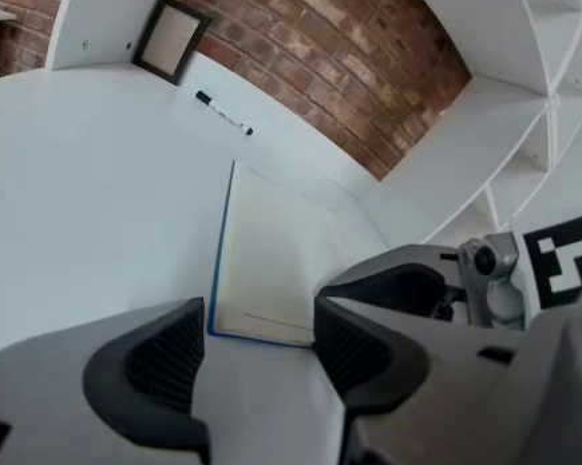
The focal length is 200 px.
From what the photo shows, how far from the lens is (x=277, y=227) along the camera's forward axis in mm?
219

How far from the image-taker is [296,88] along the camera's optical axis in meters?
0.43

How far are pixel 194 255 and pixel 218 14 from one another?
523 mm

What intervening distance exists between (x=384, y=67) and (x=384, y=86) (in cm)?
5.1

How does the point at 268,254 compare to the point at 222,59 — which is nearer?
the point at 268,254

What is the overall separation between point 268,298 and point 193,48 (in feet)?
1.44

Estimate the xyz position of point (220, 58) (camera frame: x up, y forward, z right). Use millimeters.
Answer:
(404, 343, -155)

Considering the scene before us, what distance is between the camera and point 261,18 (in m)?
0.29

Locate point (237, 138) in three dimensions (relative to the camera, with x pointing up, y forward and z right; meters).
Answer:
(0.161, 0.312, -0.090)

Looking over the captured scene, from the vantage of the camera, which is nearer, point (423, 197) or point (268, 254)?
point (268, 254)

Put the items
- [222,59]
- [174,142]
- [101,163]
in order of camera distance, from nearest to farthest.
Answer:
[101,163] < [174,142] < [222,59]

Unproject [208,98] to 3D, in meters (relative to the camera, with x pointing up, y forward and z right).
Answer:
(0.265, 0.321, -0.160)

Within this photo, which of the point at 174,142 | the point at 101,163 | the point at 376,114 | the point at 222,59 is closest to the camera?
the point at 101,163

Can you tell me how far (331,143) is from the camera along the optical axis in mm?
472

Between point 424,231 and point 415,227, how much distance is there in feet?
0.08

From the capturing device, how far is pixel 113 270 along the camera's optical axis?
0.285ft

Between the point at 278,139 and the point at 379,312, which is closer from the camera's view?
the point at 379,312

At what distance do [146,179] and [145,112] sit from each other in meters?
0.13

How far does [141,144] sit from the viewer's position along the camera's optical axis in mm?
152

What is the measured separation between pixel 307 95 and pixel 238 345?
1.751ft

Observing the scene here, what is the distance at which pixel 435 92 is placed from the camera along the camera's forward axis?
465mm

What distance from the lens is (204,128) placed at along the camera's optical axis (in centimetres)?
25.6

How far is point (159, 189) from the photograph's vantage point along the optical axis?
14.1cm
